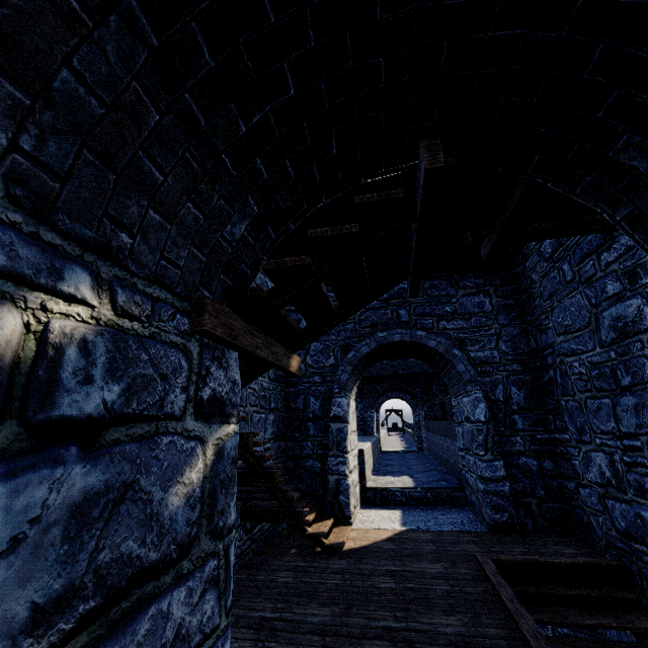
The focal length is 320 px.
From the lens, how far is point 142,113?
132 centimetres

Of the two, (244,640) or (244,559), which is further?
(244,559)

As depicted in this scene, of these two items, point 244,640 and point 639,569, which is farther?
point 639,569

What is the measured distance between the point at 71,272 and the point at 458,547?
7.15m

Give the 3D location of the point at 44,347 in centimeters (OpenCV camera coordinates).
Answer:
(-90, 8, 104)

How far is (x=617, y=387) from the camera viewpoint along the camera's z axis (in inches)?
191

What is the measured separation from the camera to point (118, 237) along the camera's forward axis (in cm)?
137

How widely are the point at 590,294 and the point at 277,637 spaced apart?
645 cm

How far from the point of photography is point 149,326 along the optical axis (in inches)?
59.6

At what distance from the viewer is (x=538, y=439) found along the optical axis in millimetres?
6918

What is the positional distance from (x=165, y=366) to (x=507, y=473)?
7664 mm

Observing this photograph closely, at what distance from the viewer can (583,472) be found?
591 centimetres

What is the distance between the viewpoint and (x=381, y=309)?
845 cm

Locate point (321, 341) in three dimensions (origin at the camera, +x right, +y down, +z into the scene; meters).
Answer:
(-0.07, 0.47, 8.54)

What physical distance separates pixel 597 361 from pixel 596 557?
3.12 metres

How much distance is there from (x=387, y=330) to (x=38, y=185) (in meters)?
7.67

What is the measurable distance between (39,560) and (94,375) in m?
0.57

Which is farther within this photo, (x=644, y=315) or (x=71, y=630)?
(x=644, y=315)

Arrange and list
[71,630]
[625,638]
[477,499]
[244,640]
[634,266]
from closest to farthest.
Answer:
[71,630] → [244,640] → [634,266] → [625,638] → [477,499]

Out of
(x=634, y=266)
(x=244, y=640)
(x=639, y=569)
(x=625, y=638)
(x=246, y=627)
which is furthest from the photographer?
(x=625, y=638)

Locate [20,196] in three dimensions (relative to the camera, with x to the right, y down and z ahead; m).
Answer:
(-0.95, -0.40, 1.01)

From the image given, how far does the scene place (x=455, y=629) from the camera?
3578 mm

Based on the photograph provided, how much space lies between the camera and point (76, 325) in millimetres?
1154
